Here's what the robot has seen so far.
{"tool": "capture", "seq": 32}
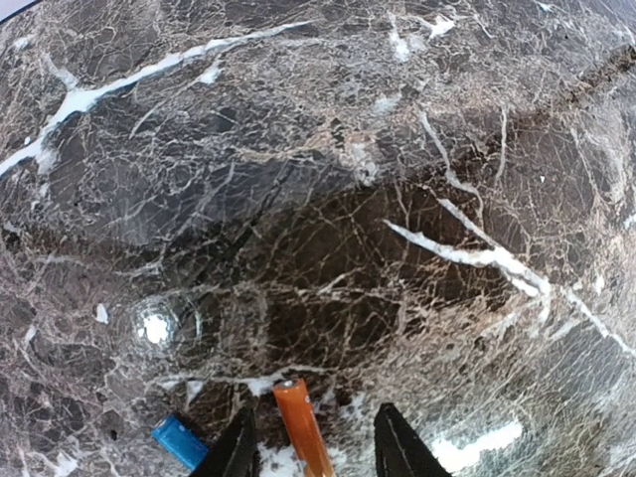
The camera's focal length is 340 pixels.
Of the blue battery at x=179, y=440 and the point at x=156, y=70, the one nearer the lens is the blue battery at x=179, y=440.
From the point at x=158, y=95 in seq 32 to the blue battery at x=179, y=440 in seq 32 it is 4.8 inches.
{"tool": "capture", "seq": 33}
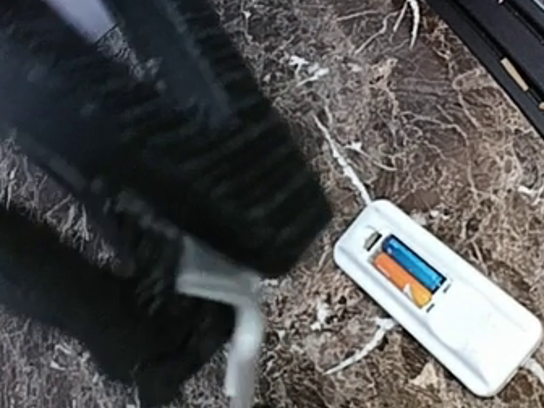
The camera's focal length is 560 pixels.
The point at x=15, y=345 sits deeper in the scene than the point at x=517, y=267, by 8.6 inches.
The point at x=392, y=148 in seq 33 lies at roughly 14.1 inches from the camera.
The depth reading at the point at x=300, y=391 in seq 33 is 12.9 inches.
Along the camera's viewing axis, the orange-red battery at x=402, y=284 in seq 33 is 11.8 inches out.
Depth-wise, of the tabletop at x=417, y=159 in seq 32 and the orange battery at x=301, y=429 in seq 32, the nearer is the orange battery.
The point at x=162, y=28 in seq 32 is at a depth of 4.5 inches.
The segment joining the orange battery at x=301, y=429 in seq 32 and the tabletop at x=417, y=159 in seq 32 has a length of 4.0 inches.
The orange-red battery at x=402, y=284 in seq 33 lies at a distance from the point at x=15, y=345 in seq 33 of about 15.5 inches.
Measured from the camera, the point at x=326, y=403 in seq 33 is 12.5 inches away.
